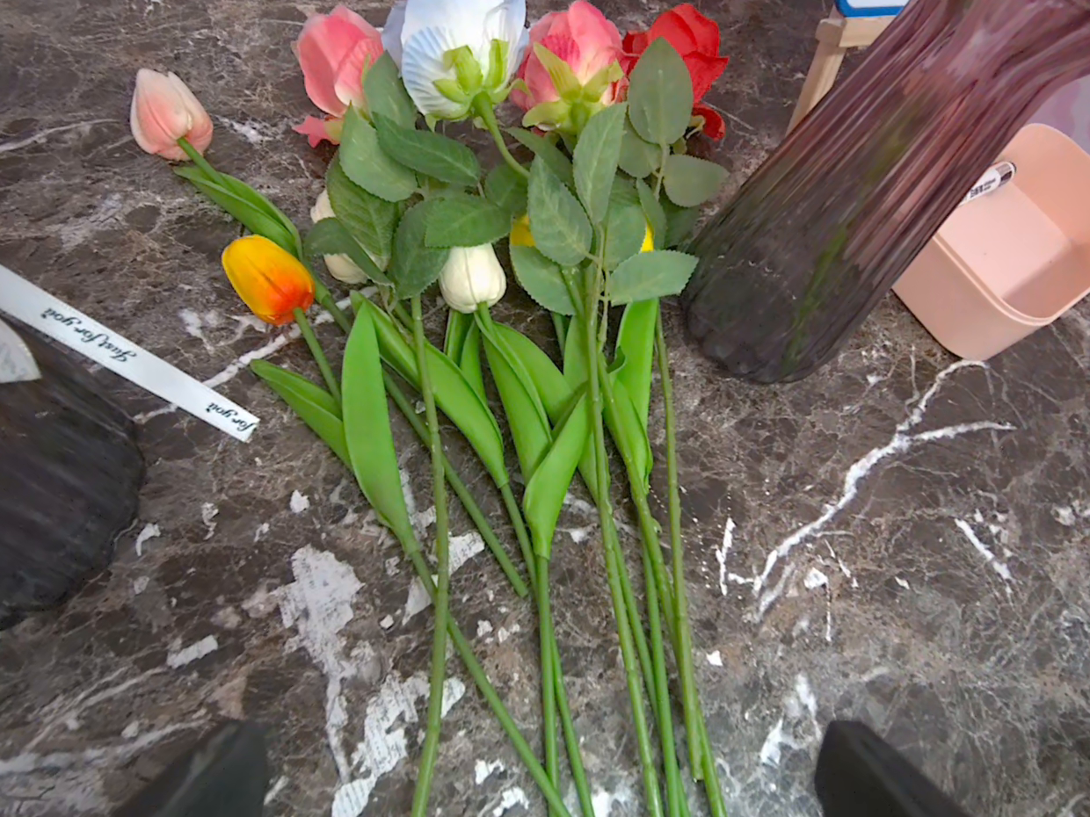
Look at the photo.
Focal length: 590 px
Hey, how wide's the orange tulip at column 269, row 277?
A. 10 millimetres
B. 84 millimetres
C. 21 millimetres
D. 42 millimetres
D
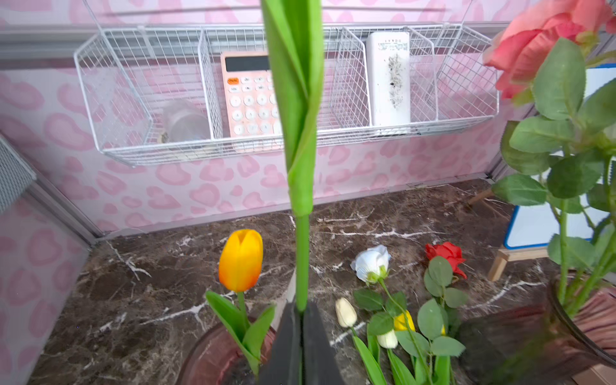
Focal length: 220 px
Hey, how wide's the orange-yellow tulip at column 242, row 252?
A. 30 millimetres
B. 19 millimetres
A
